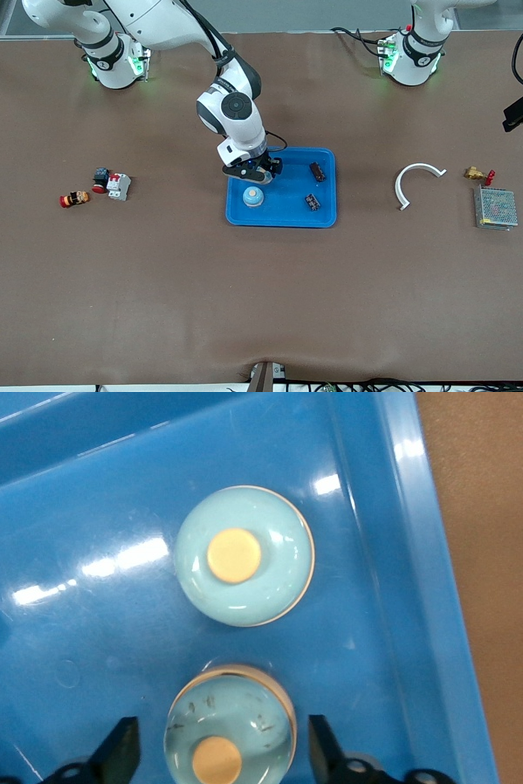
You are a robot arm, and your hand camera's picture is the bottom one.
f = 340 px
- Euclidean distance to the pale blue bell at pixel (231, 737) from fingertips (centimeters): 2.6
